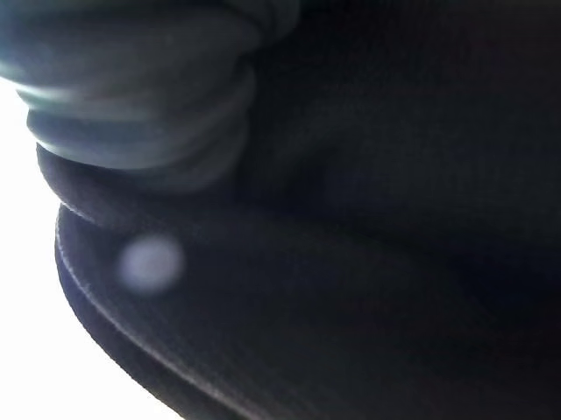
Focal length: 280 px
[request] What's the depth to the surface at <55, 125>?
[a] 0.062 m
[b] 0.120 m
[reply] a
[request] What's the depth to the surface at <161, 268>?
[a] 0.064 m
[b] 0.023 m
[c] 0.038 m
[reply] a
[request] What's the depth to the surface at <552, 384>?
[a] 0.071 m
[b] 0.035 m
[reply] a
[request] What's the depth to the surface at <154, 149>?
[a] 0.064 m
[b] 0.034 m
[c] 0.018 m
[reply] a
